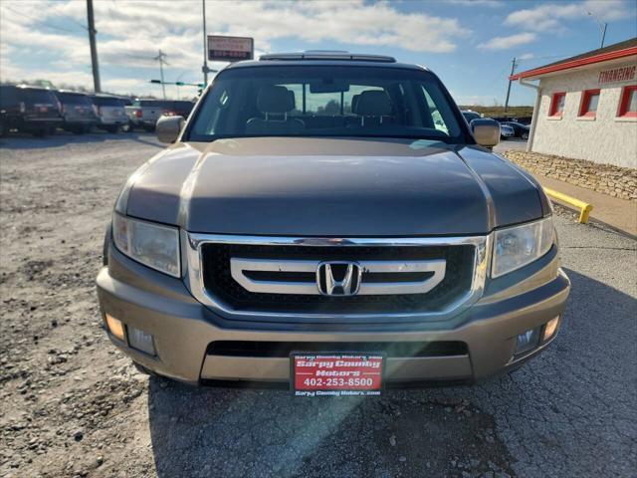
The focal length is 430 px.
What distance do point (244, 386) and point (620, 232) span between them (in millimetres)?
5981

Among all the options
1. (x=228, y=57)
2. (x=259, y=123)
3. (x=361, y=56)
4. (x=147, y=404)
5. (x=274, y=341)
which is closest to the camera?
(x=274, y=341)

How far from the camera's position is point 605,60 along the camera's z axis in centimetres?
1009

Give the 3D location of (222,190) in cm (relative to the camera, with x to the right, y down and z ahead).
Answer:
(-39, -19, 174)

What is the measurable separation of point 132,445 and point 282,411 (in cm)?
73

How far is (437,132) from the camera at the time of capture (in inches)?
111

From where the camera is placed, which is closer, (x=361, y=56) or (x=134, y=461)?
(x=134, y=461)

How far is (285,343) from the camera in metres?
1.67

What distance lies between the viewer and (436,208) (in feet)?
5.53

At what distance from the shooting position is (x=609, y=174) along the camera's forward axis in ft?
28.2

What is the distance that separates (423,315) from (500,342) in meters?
0.35

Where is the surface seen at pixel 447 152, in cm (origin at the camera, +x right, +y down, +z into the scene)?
(69, -46, 230)

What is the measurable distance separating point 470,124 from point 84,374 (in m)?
3.02

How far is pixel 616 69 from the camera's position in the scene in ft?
33.6

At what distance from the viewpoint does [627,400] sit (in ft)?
7.89

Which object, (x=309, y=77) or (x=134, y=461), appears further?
(x=309, y=77)

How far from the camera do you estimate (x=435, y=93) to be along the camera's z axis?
3197 mm

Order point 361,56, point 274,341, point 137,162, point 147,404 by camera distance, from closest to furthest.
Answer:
1. point 274,341
2. point 147,404
3. point 361,56
4. point 137,162

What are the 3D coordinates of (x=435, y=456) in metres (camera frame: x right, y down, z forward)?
(0.54, 1.00, 1.98)

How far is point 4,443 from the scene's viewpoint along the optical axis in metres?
2.01

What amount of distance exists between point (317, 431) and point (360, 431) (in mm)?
217

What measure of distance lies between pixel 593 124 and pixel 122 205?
12135 mm

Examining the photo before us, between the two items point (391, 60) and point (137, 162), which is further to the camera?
point (137, 162)
